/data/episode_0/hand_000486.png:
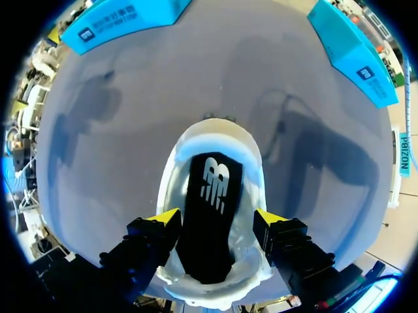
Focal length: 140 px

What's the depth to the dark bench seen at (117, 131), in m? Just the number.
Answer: 0.177
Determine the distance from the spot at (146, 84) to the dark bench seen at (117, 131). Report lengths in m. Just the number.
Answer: 0.089
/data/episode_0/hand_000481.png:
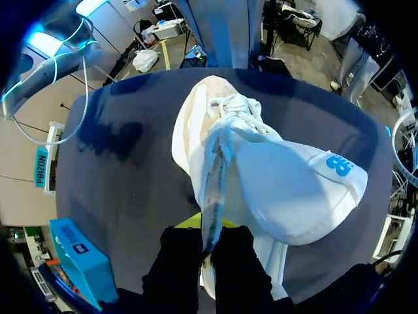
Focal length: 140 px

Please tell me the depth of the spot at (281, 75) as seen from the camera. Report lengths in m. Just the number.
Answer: 0.269
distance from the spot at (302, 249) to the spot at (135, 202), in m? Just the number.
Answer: 0.410
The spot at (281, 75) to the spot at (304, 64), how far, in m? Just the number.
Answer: 1.456
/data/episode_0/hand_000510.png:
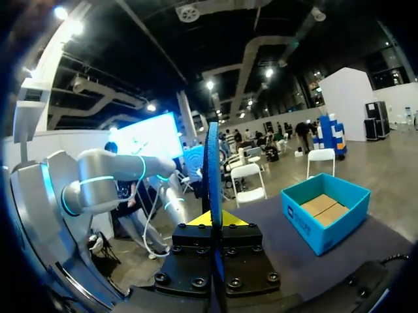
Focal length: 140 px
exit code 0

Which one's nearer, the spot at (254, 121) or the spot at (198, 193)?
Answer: spot at (198, 193)
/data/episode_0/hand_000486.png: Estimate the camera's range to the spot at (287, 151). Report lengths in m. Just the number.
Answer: 0.193
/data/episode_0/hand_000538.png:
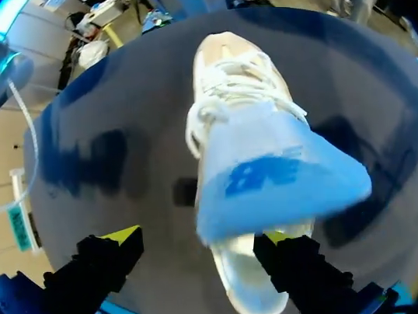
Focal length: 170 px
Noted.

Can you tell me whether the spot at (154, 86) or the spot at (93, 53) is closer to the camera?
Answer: spot at (154, 86)
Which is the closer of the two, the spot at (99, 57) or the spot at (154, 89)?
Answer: spot at (154, 89)
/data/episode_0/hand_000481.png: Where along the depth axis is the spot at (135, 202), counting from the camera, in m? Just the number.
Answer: 0.297
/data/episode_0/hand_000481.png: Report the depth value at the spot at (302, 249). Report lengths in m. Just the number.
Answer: 0.205
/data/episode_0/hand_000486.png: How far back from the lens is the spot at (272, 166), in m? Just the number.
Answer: 0.192
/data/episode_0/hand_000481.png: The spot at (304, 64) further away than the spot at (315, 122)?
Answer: yes
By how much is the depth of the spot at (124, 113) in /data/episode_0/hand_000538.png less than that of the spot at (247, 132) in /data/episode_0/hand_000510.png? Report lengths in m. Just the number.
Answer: 5.910
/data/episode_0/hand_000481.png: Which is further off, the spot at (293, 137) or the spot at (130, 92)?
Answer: spot at (130, 92)
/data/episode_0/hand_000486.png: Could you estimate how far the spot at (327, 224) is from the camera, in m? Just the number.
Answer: 0.202
